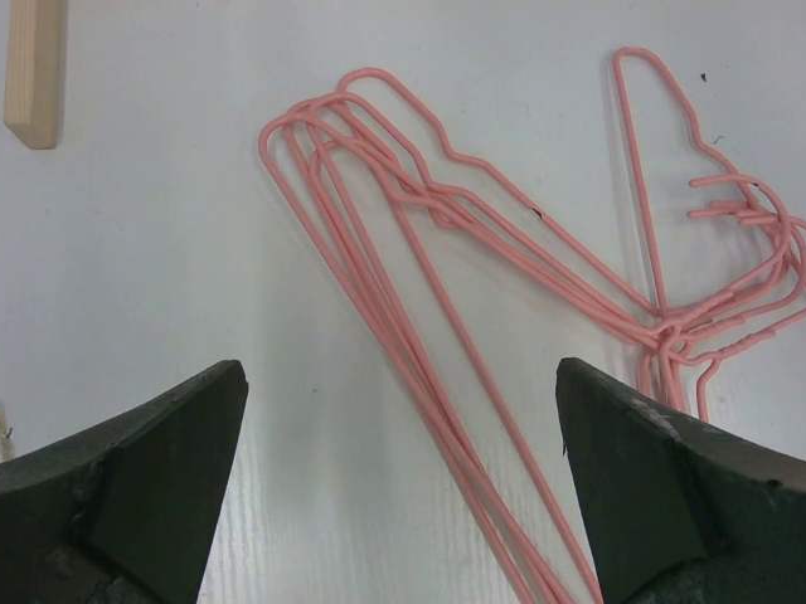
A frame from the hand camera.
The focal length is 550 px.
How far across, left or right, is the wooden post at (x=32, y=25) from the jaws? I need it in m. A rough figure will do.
0.18 to the left
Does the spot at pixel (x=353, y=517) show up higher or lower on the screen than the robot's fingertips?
lower
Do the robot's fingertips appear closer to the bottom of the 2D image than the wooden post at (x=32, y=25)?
yes
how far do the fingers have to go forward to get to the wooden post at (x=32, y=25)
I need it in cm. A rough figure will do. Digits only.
19
